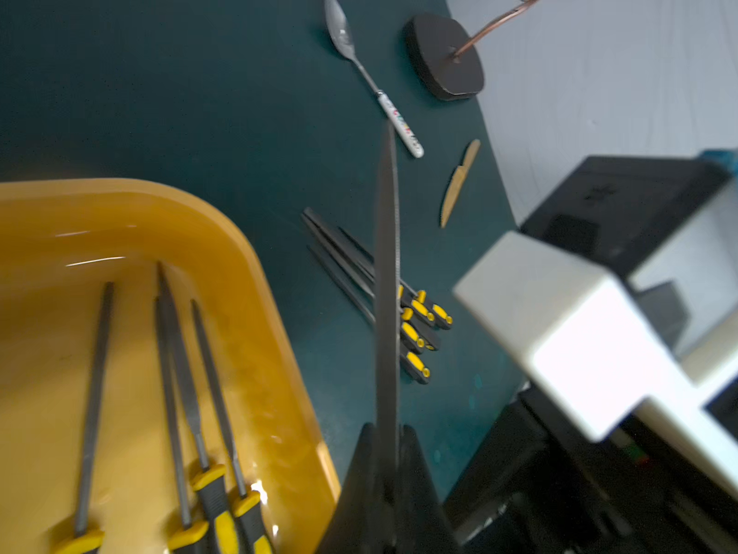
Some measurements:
The end effector reaches the spoon located at (x=337, y=26) with its fingertips after moving 6 centimetres left, 15 centimetres up and 34 centimetres forward.
